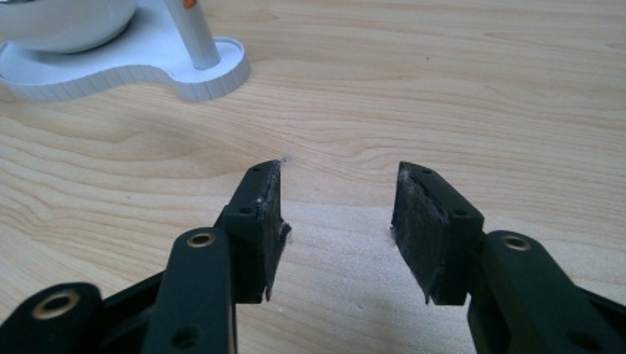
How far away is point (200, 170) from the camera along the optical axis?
18.8cm

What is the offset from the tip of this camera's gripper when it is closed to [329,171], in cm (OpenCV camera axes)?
(0.1, -0.9, 6.4)

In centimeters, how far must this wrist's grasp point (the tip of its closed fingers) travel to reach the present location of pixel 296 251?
5.0

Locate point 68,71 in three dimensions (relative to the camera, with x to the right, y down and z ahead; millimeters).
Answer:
(-192, -83, 251)

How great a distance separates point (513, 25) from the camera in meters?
0.241

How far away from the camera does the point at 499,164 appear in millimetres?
167

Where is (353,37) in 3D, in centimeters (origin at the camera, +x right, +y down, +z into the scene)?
(3.3, -11.1, 25.6)

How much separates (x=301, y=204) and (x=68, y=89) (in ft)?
0.704

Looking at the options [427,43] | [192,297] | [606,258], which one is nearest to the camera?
[192,297]

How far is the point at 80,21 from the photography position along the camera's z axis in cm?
23.3

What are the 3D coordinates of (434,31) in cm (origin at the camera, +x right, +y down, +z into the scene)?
(9.5, -11.3, 24.8)

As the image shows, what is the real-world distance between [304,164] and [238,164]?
1.55 inches

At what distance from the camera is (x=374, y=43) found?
24.8 cm

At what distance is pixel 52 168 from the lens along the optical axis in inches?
8.04

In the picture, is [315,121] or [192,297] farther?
[315,121]

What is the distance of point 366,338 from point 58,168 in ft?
0.693

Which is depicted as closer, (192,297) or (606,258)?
(192,297)

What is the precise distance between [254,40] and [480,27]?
0.591 feet

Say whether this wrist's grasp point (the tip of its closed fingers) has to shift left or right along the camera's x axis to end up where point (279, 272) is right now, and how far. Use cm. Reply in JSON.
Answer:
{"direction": "left", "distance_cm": 2.4}

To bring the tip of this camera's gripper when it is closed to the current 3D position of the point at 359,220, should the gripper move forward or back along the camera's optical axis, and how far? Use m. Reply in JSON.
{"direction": "forward", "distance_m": 0.044}

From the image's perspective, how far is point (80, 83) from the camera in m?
0.244

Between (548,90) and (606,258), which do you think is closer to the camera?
(606,258)

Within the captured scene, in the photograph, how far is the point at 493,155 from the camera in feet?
0.560

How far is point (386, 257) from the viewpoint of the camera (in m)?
0.144

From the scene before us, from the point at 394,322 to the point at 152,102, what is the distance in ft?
0.708

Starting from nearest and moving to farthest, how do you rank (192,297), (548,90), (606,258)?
(192,297)
(606,258)
(548,90)

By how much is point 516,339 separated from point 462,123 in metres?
0.156
